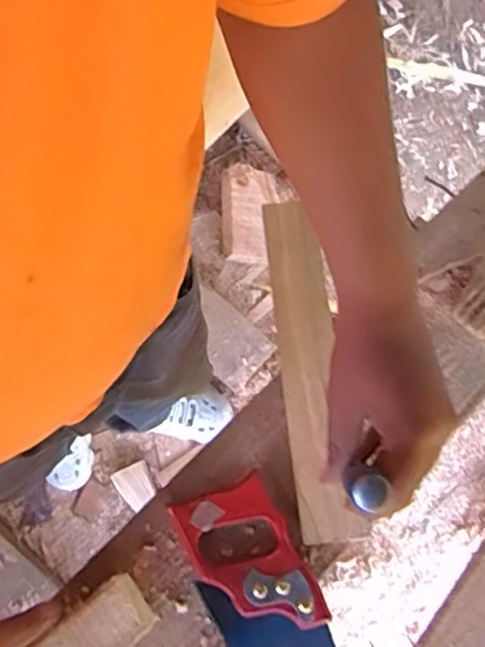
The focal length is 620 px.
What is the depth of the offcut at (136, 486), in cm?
120.3
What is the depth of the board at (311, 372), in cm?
59.3
